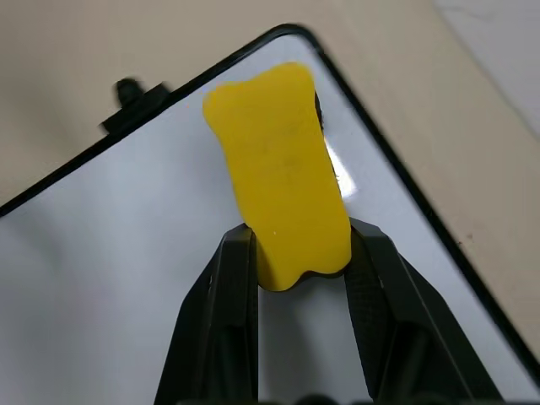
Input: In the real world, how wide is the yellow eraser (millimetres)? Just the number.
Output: 28
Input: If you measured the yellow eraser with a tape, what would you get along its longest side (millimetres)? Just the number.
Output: 57
